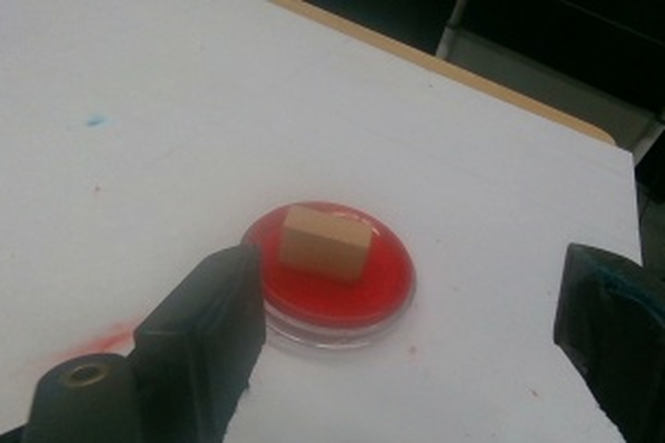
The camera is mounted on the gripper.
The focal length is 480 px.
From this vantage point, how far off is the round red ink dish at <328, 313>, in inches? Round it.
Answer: 7 inches
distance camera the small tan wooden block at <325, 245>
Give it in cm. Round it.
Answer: 19 centimeters
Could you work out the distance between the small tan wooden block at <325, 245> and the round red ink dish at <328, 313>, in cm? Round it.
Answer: 3 centimeters
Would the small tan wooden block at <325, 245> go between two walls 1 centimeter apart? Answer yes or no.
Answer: no
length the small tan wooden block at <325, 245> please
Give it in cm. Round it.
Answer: 4 centimeters
